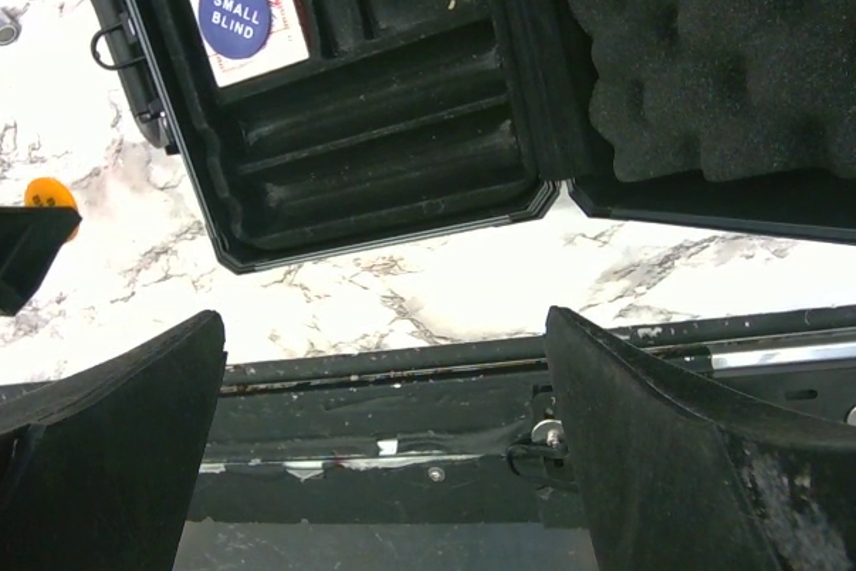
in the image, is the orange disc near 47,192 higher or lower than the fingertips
higher
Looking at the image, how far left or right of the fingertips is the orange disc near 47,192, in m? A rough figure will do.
0.24 m to the left
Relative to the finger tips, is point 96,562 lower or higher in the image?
lower
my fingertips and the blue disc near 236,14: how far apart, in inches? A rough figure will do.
10 in
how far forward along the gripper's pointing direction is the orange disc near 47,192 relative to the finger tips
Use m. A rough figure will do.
0.20 m
